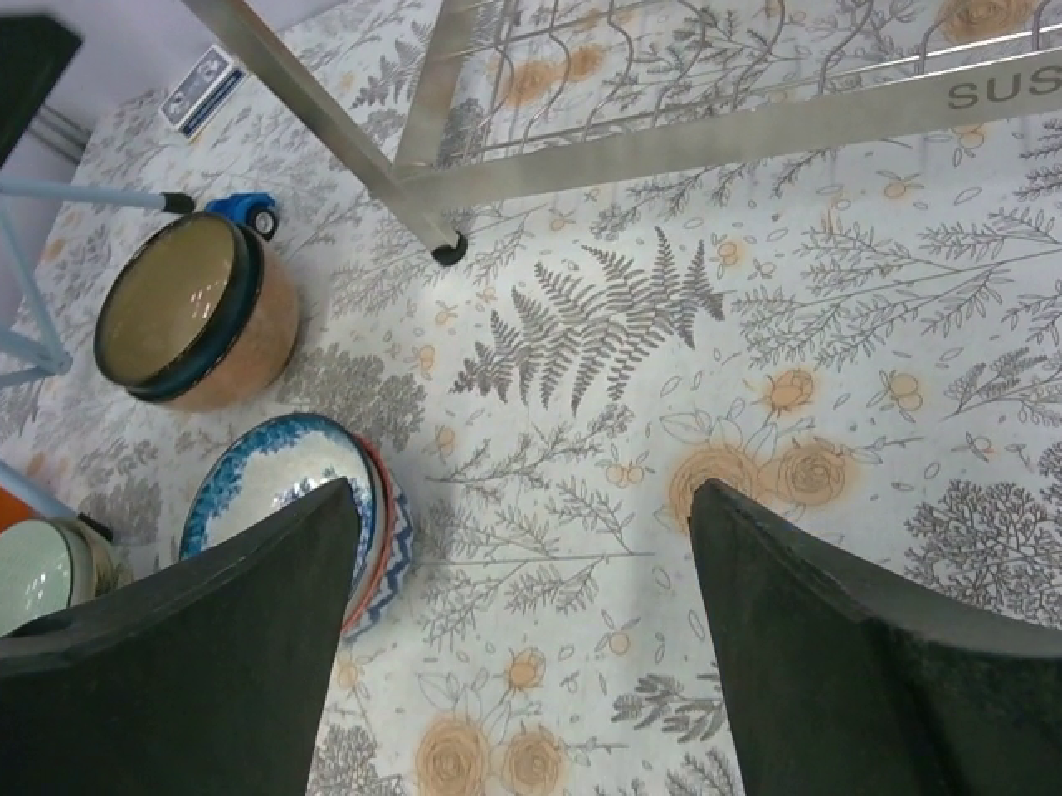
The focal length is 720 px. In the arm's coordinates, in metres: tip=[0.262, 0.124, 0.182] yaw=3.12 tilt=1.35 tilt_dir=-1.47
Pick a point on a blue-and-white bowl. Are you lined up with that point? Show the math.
Blue-and-white bowl: pixel (297, 451)
Where the gripper would land if it went straight down: (741, 616)
Gap right in the image ≈ -0.201 m
Gap up in the image ≈ 0.091 m
Image right, in the arm's axes = (cos(yaw), sin(yaw)) = (cos(3.12), sin(3.12)) = (-1.000, 0.022)
Image up, in the arm's axes = (-sin(yaw), cos(yaw)) = (-0.022, -1.000)
Move = gap right × image right + gap up × image up = -0.201 × (-1.000, 0.022) + 0.091 × (-0.022, -1.000) = (0.199, -0.095) m
New position = tip + move = (0.262, 0.124) + (0.199, -0.095) = (0.461, 0.029) m
Length of the move = √(0.199² + (-0.095)²) = 0.221 m
Lined up (within 0.02 m)? 0.221 ≥ 0.02, so no
